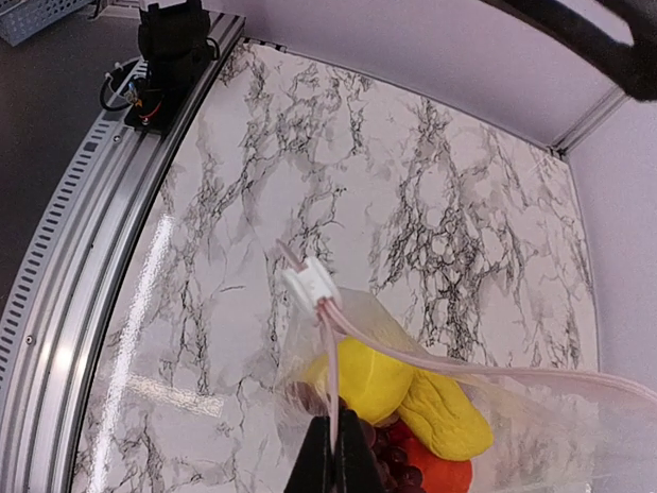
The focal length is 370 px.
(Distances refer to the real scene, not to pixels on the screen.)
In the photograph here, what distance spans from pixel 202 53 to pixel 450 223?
0.443 meters

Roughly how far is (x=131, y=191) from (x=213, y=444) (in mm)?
302

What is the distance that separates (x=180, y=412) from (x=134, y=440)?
59 mm

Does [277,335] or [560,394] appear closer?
[277,335]

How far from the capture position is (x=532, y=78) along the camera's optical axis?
58.5 cm

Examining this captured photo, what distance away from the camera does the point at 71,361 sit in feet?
0.996

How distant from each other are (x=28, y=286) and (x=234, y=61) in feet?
1.458

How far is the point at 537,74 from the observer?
0.576 meters

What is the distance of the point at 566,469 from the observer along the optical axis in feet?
1.271

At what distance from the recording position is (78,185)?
0.378m

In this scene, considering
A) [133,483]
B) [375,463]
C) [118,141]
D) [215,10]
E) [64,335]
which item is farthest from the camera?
[215,10]

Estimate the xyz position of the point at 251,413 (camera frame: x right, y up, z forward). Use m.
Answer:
(-0.077, -0.168, 0.337)

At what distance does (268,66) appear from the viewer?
1.762ft

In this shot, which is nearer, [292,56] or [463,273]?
[463,273]

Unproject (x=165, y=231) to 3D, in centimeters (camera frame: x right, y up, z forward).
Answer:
(-18.6, 1.7, 38.9)

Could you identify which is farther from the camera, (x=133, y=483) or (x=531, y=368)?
(x=531, y=368)

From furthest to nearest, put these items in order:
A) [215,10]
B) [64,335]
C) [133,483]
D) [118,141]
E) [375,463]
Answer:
[215,10], [118,141], [64,335], [133,483], [375,463]

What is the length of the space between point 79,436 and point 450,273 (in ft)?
1.575

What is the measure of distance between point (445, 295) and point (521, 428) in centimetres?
21.2

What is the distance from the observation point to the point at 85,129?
0.411 metres

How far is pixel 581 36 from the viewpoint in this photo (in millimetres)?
73

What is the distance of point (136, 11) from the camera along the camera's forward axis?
0.529 metres

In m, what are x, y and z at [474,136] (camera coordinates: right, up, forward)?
(0.261, 0.195, 0.596)
